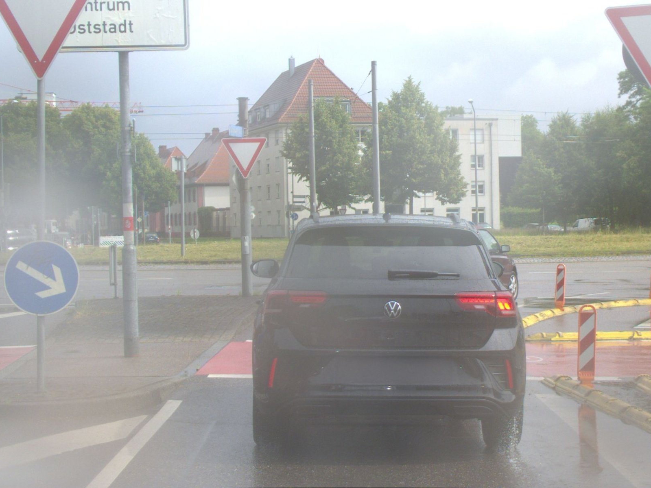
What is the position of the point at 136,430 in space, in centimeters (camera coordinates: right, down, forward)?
(-137, 134, 1014)

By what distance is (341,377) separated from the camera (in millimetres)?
8367

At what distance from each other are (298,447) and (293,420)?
0.18 metres

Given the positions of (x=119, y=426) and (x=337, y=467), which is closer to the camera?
(x=337, y=467)

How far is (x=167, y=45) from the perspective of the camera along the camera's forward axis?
15294 millimetres

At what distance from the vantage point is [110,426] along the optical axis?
33.4ft

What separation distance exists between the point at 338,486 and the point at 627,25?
4932mm

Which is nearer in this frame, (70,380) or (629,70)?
(629,70)

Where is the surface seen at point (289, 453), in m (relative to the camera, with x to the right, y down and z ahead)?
(-0.22, 1.26, 8.44)

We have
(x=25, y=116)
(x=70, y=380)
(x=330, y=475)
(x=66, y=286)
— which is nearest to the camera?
(x=330, y=475)

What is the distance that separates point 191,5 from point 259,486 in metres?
8.11

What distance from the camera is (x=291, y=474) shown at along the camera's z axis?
8300 millimetres

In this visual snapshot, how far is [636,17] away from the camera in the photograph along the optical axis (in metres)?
11.1

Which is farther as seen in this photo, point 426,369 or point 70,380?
point 70,380

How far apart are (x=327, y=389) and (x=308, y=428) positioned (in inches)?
11.0

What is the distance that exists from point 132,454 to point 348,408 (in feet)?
5.16

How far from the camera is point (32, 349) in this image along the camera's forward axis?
17.2 meters

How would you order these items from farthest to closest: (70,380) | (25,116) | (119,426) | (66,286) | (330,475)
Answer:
(25,116) → (70,380) → (66,286) → (119,426) → (330,475)

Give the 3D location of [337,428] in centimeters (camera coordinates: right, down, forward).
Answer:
(7, 110, 837)

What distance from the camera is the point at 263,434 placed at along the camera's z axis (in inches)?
331

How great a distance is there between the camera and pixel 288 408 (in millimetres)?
8414

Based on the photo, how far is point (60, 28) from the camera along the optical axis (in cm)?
1108

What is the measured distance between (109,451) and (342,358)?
1705 mm
